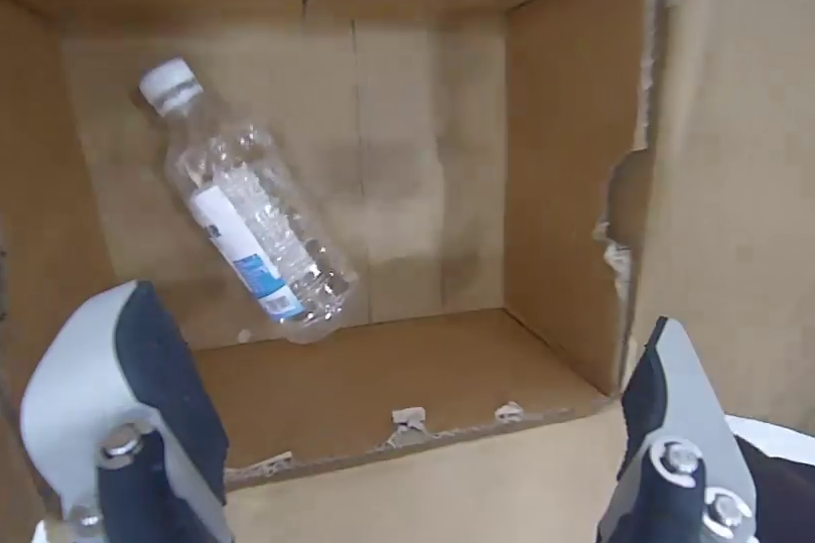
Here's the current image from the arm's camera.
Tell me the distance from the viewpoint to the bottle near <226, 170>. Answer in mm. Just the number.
289
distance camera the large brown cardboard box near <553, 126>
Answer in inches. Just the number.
11.9
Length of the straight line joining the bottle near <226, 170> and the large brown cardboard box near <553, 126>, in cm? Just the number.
20.5
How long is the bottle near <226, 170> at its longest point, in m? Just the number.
0.187
